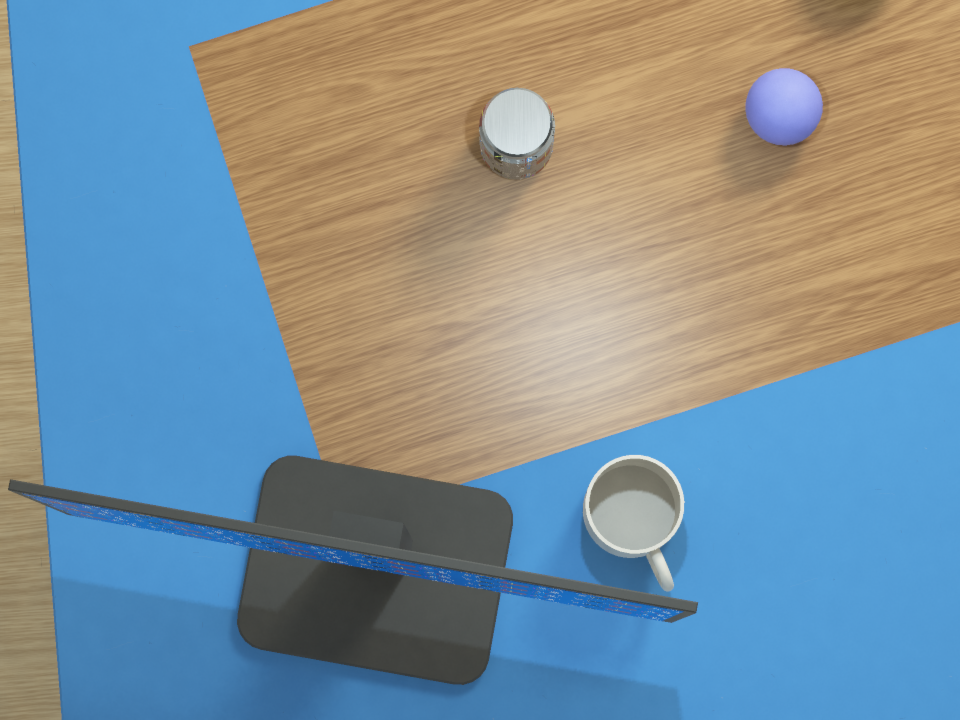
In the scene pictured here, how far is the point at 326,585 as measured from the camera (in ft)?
8.618

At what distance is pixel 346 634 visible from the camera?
262.2 cm

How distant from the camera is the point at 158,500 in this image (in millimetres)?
2645

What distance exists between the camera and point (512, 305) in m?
2.662

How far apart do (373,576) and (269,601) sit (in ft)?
0.302

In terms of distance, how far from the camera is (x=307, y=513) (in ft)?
8.640

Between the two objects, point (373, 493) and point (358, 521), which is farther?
point (373, 493)

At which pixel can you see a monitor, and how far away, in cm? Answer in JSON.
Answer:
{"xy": [366, 599], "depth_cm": 262.5}

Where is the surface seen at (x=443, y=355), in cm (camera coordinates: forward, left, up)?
(265.8, 3.2, 0.4)

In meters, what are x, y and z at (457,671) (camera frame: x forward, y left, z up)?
(2.618, 0.019, -0.267)

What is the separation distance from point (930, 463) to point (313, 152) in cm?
60.3

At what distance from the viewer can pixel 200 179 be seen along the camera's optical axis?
2676 millimetres

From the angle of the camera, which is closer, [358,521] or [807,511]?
[358,521]

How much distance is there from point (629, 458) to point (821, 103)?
0.355 metres

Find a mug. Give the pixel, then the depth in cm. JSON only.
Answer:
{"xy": [635, 510], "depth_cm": 263.8}

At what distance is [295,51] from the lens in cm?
268.7

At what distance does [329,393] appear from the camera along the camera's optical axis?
2.654 metres

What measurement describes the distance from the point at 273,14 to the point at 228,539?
0.532 meters
